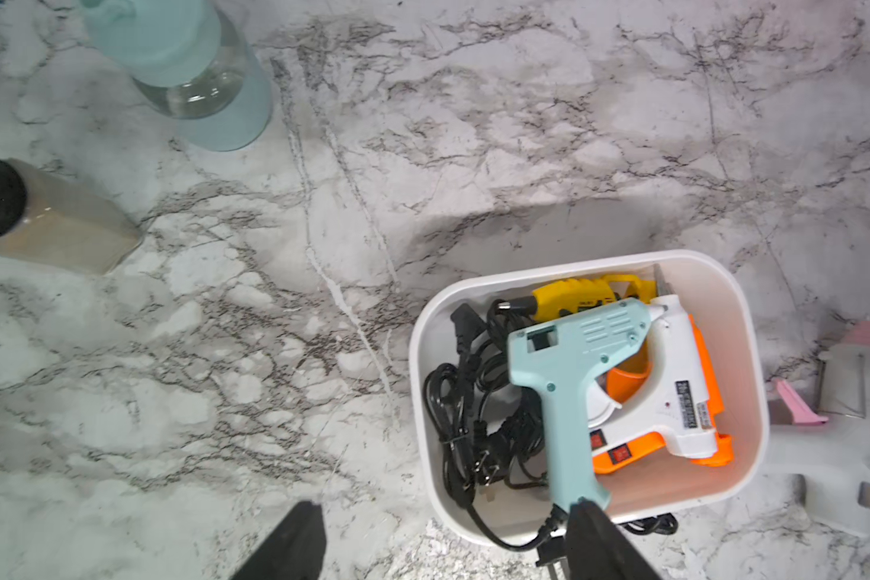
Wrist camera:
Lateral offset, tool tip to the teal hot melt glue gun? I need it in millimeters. 80 millimeters to the right
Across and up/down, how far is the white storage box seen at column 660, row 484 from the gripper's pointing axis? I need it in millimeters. 156 millimeters to the right and 148 millimeters down
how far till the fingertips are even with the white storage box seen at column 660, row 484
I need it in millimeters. 130 millimeters
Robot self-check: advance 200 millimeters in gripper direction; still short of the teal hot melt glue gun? No
